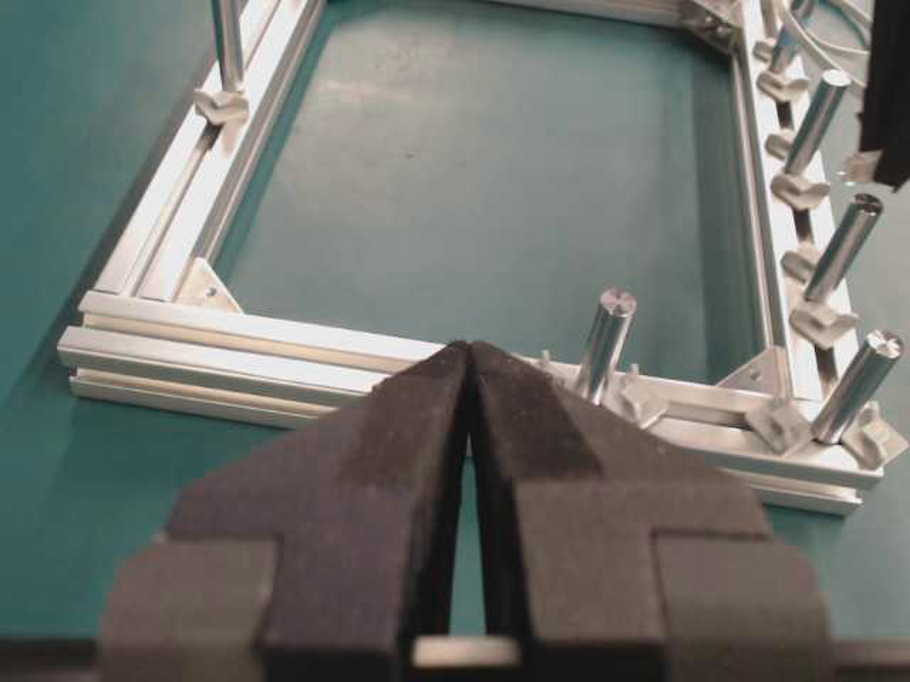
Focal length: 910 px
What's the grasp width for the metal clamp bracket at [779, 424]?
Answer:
19 mm
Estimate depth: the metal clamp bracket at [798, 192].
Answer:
418 mm
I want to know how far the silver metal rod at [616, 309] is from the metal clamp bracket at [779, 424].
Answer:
81 mm
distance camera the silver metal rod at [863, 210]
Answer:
339 mm
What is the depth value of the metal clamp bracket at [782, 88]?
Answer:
472 mm
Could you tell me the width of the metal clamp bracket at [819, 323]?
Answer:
22 mm
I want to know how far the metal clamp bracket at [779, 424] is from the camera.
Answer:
330 mm
